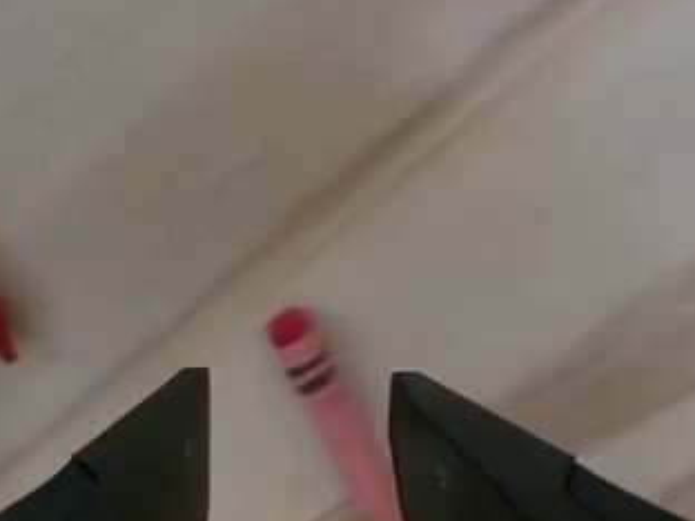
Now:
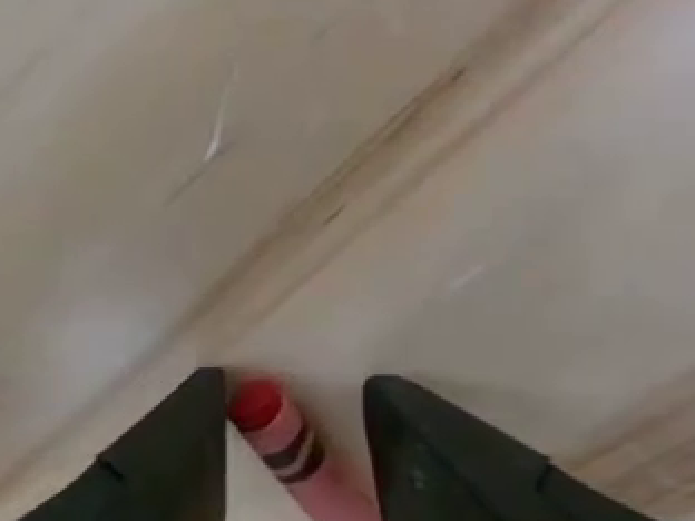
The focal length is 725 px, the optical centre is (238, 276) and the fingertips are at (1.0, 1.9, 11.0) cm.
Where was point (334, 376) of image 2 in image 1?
[351, 314]
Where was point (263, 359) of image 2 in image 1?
[292, 299]
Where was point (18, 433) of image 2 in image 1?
[76, 378]
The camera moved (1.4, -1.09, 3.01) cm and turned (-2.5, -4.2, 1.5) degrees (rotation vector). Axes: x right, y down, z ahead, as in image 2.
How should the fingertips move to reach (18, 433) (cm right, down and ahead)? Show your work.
In image 1: (76, 378)
Lens distortion: small
Corrected for the turn = (76, 378) rotated by (2.5, 4.2, -1.5) degrees = (134, 348)
Shift in x = 134 - 18 = 116 px
Pixels from centre = 134 - 238 = -104 px
Depth = (focal length · move right - pixels from centre · move ahead) / shift = (725 · 1.4 - (-104) · 3.01) / 116 = (1015 - (-313.04)) / 116 = 1328.04 / 116 = 11.4 cm
Right of the camera = (x - centre x) · depth / focal length = (18 - 238) · 11.4 / 725 = -3.5 cm
Down from the camera = (y - centre y) · depth / focal length = (433 - 276) · 11.4 / 725 = 2.5 cm
Offset = (right, down, depth) - fingertips = (-3.5, 2.5, 11.4) - (1.0, 1.9, 11.0) = (-4.5, 0.6, 0.4) cm
Between the fingers? maybe
